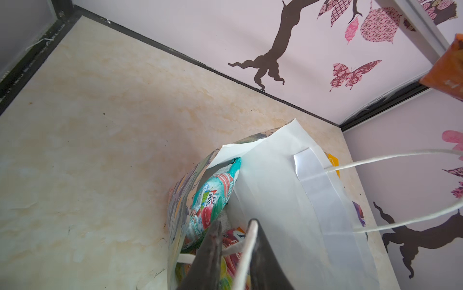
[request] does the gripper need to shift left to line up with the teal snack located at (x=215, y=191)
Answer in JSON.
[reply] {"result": true}
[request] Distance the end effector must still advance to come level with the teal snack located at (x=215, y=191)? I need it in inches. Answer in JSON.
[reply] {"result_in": 5.3}
